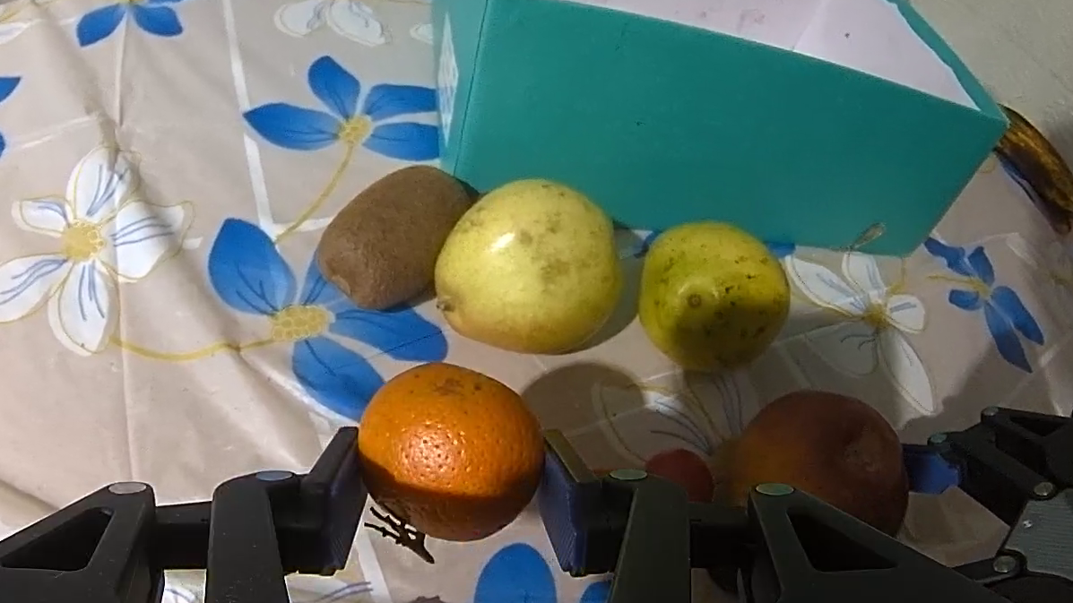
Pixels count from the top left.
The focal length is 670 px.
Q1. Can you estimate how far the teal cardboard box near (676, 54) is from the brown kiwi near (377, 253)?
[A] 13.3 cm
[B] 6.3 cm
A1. [A]

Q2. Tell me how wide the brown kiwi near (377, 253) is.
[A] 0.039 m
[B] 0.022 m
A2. [A]

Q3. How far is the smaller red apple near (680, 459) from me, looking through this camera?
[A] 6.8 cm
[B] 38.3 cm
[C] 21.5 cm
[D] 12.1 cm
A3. [C]

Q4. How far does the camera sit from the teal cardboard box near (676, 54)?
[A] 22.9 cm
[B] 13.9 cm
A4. [A]

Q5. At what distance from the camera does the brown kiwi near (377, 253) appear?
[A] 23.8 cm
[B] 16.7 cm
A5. [A]

